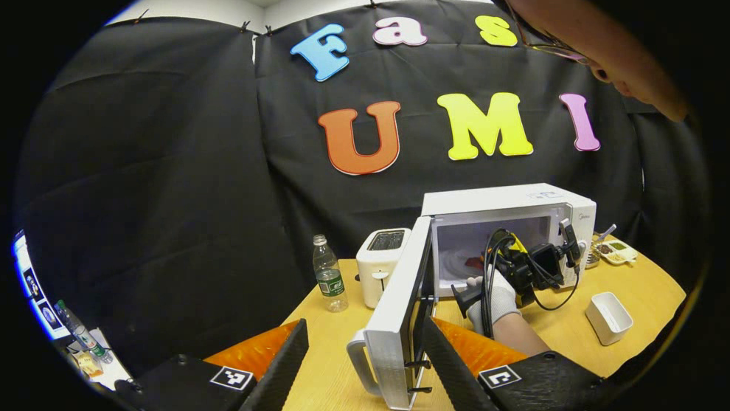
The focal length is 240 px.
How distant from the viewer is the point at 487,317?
0.796 ft

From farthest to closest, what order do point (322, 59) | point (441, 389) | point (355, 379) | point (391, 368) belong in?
point (322, 59)
point (355, 379)
point (441, 389)
point (391, 368)

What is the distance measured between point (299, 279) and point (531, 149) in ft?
3.590

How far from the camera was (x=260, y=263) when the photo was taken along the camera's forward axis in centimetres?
78.4

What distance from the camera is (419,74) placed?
75.4cm

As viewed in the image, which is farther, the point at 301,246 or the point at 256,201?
the point at 301,246

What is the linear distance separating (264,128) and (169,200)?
466mm

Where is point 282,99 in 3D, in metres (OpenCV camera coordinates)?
(-0.326, -0.476, 0.805)

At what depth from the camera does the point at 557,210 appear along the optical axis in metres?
0.377

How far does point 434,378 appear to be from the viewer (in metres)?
0.270

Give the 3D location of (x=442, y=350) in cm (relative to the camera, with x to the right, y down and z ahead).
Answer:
(4.1, 8.6, 9.7)

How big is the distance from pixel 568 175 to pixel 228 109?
132.8cm

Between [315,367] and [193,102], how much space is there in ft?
3.144

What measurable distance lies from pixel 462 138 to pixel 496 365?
839mm

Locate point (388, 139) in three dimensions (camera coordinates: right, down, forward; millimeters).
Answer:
(84, -267, 809)

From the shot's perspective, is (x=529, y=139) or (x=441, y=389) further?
(x=529, y=139)

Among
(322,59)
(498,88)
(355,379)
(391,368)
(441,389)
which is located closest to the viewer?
(391,368)

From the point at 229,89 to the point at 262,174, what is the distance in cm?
41.9

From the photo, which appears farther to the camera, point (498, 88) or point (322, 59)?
point (322, 59)

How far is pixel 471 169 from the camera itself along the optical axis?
780mm

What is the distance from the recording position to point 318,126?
32.90 inches

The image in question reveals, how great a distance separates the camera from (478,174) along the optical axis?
0.778 meters

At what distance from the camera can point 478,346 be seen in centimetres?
9.0
